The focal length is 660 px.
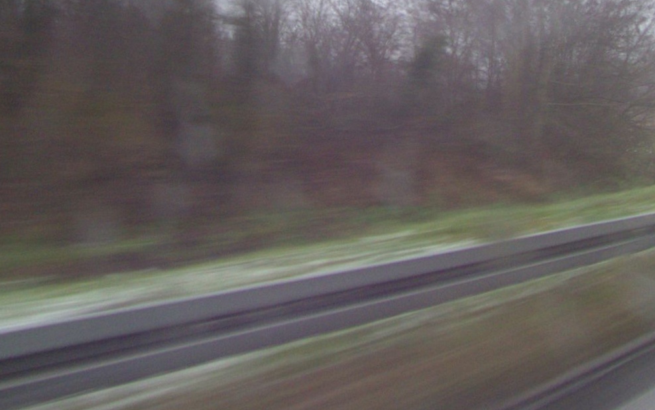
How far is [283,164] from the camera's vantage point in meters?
13.8

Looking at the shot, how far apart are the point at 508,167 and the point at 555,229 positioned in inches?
408

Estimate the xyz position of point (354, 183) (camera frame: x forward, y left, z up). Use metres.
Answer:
(14.27, -0.59, 0.47)

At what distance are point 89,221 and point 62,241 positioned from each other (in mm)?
569

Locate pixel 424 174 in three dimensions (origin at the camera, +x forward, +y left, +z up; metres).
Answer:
(15.49, -2.27, 0.71)

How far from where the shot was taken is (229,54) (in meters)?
14.8

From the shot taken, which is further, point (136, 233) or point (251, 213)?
point (251, 213)

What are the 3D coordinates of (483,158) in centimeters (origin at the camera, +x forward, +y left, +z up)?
(1768, -418, 120)

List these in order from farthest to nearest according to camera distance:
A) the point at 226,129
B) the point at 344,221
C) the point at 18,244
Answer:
the point at 344,221
the point at 226,129
the point at 18,244

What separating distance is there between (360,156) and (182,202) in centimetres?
482

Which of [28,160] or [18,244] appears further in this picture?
[28,160]

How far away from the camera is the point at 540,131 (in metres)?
22.5

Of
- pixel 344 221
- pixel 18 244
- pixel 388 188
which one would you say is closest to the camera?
pixel 18 244

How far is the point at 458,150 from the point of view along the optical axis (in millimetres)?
18236

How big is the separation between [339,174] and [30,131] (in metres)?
6.18

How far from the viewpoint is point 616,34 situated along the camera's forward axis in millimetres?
25020

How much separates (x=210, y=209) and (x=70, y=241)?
258cm

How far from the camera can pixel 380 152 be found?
1475 centimetres

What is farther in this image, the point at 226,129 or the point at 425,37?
the point at 425,37

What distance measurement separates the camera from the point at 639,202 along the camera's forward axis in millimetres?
9232

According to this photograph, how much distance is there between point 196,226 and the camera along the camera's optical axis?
11.3m

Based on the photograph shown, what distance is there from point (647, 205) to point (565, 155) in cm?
1465

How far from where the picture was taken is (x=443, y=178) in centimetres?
1579
